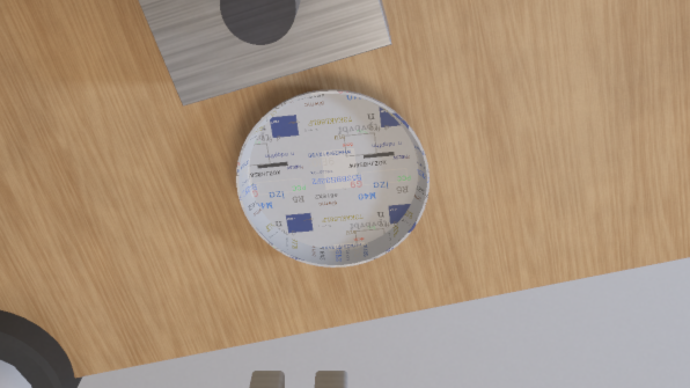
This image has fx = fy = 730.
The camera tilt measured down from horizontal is 65°.
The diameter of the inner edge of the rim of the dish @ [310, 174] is 9.2 cm.
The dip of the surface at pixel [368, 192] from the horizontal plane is 0°.
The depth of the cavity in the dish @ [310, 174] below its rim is 1.1 cm.
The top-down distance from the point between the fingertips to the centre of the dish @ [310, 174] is 3.9 cm.
